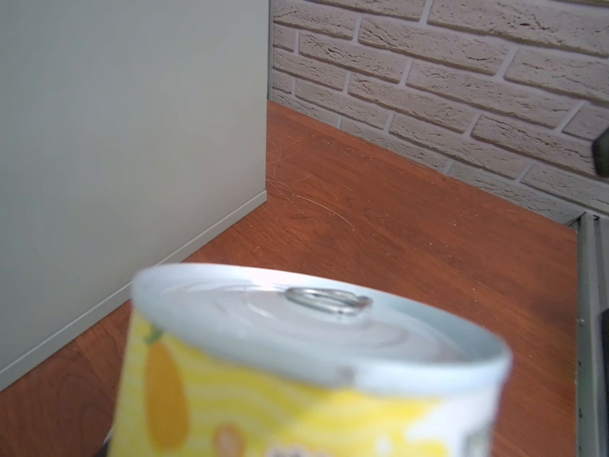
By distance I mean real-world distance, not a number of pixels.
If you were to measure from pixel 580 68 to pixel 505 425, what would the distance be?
0.462 m

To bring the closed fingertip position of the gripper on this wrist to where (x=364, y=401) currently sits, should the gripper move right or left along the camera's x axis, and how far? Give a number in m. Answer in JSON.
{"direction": "right", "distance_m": 0.027}

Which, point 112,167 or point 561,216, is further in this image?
point 561,216

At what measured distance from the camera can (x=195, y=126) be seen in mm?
247

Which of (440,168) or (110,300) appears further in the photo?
(440,168)

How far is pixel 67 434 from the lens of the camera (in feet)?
0.618

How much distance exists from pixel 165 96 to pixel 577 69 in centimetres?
55.5

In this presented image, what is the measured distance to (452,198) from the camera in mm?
478

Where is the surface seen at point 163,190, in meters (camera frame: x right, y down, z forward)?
(-0.143, -0.036, 0.249)

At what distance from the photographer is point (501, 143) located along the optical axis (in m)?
0.506

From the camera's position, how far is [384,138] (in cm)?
62.1

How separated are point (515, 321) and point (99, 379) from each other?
17.83 inches

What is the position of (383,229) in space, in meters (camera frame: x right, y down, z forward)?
(0.118, 0.003, 0.402)

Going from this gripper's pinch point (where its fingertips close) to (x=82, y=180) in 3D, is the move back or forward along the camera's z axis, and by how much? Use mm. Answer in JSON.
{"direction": "forward", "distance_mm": 93}

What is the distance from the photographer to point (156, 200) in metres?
0.246

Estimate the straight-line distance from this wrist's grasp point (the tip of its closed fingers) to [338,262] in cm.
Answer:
26.4

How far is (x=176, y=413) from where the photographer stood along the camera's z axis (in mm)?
64

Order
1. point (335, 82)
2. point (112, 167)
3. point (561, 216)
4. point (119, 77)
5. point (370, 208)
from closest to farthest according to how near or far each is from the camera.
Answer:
point (119, 77) < point (112, 167) < point (370, 208) < point (561, 216) < point (335, 82)

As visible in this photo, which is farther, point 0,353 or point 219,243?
point 219,243

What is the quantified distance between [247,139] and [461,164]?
46.1cm

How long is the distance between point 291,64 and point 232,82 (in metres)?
0.468

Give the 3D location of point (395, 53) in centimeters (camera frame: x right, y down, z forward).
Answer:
(17.1, -31.4, 52.3)

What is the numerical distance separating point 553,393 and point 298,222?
1.065 feet

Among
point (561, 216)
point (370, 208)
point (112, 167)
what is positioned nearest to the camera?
point (112, 167)

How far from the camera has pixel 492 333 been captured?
0.310m

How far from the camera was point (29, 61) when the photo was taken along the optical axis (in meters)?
0.137

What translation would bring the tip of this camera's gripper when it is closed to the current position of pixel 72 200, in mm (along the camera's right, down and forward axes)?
(-171, -75, 92)
